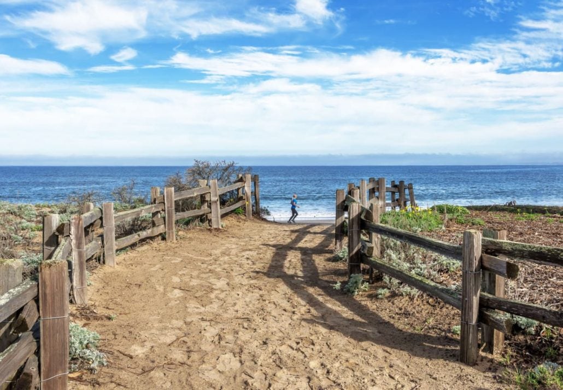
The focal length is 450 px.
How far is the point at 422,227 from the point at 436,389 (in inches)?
237

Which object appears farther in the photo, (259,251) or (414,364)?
(259,251)

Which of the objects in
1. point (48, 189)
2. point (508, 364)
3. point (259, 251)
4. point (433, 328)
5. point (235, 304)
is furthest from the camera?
point (48, 189)

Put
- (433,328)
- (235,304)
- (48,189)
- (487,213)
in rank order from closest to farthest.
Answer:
1. (433,328)
2. (235,304)
3. (487,213)
4. (48,189)

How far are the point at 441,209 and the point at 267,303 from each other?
9610 mm

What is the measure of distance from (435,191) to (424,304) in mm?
54520

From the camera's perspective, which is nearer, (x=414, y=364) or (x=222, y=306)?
(x=414, y=364)

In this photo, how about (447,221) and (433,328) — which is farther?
(447,221)

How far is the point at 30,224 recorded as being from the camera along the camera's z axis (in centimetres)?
1334

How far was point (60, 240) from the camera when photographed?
7.09 m

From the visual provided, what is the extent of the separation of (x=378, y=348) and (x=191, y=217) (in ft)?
30.7

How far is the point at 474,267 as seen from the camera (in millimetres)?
4918

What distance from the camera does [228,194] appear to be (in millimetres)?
17953

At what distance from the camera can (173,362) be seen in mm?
5016

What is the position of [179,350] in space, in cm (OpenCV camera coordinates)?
(-121, 184, 534)

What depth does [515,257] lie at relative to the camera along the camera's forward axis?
4.77 m

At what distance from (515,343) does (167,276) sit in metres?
5.91

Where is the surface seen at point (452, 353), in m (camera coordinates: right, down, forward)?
(1.98, 1.84, 5.23)

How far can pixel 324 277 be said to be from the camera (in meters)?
8.66

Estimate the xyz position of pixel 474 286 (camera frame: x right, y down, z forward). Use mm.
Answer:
(2115, 1008, 4949)

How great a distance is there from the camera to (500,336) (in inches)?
201

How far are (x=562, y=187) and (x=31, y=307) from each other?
7070 centimetres

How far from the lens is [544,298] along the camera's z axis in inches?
232
